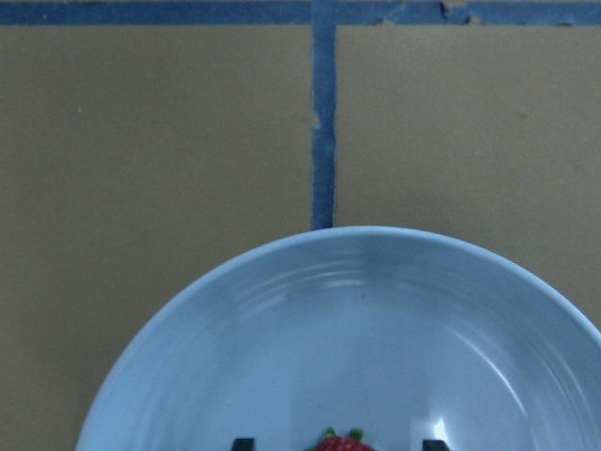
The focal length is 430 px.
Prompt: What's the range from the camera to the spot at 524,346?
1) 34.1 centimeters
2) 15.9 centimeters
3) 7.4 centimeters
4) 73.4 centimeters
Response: 2

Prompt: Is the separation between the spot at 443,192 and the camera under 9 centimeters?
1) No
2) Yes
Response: 1

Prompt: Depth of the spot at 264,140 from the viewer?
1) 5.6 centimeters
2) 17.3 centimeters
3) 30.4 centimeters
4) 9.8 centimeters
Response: 2

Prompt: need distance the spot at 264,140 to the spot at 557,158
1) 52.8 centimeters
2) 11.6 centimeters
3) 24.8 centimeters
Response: 2

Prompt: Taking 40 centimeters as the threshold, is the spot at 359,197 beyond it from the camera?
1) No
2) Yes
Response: 1

